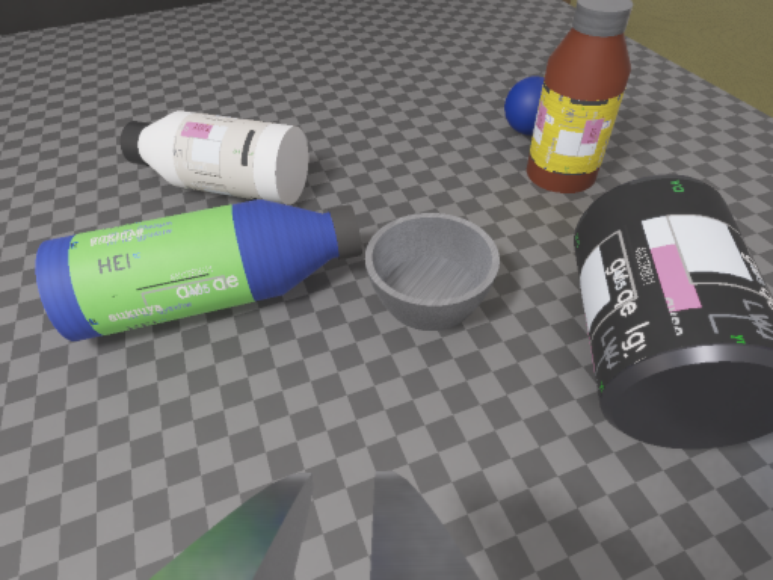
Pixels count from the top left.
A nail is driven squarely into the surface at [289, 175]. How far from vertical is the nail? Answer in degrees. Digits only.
90
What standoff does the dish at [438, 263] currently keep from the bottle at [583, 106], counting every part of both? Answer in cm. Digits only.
9.5
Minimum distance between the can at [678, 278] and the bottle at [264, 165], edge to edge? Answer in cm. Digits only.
18.1
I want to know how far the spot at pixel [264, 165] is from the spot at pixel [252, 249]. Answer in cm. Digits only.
8.5
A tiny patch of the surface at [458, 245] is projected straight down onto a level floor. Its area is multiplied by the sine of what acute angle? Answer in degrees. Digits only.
16
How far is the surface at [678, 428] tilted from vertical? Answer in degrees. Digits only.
0
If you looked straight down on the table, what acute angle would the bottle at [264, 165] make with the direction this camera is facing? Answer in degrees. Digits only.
72
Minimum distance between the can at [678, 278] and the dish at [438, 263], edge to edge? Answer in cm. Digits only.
4.0
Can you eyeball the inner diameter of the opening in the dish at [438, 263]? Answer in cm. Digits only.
6.4
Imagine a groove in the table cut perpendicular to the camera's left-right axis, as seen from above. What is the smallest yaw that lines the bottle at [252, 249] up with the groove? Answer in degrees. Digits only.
76
